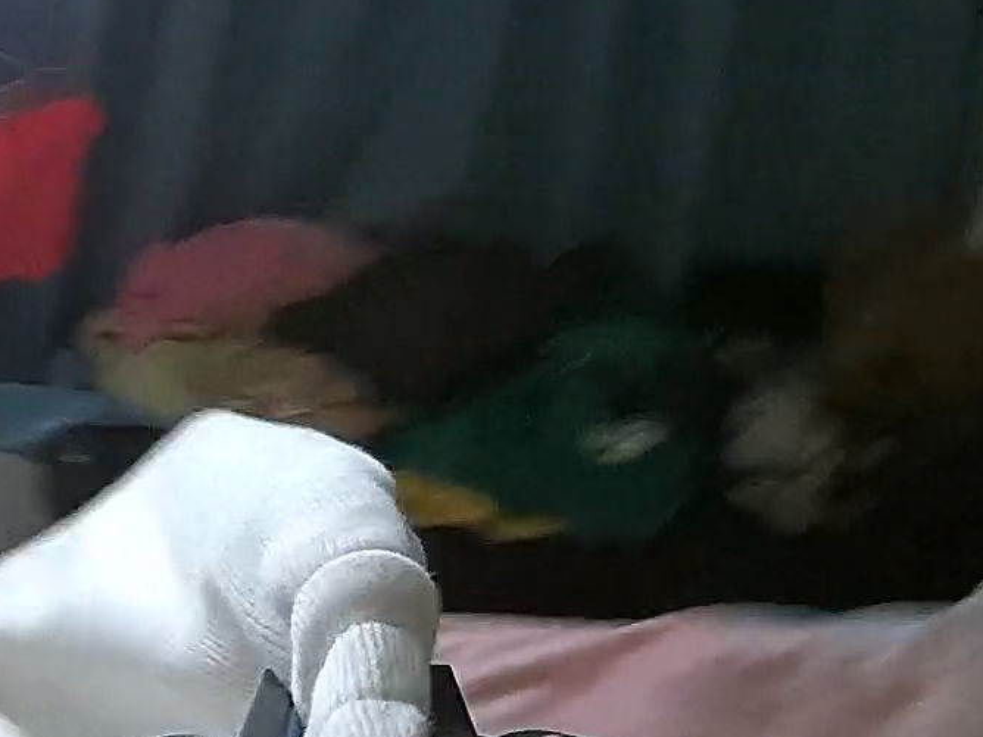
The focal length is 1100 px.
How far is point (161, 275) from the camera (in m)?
1.39
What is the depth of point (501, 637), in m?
0.57
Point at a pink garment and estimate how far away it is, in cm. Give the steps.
Position in the image: (221, 278)
Edges: (111, 304), (375, 251)
Span in the image = sqrt((375 - 111)^2 + (304 - 251)^2) = 269 px
True span: about 35.5 cm
Depth = focal length * true span / span in the image = 1100 * 35.5 / 269 = 145.2 cm
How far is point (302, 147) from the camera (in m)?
1.57
